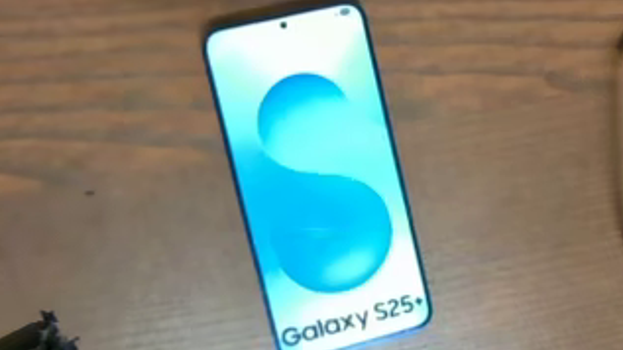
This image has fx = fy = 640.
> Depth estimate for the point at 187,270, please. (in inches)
About 12.0 in.
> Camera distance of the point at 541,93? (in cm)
About 30.8 cm.
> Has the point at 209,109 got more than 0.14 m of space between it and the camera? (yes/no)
Yes.
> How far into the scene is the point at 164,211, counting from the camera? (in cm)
About 30.2 cm.
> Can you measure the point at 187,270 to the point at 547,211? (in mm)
About 177 mm.
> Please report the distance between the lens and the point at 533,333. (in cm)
About 31.8 cm.
